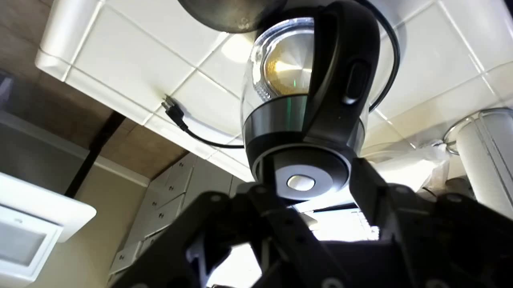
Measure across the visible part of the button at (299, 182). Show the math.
True size ~ 2.7 cm
Endpoints: (287, 181), (314, 184)
Apparent size = sqrt((314 - 287)**2 + (184 - 181)**2) = 27 px
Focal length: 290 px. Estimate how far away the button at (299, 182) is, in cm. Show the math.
Depth = focal length * true size / apparent size = 290 * 2.7 / 27 = 29.0 cm
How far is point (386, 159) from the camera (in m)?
0.59
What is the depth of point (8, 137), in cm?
207.8
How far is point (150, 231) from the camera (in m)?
1.94
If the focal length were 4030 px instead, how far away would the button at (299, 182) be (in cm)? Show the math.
Depth = focal length * true size / apparent size = 4030 * 2.7 / 27 = 403.0 cm
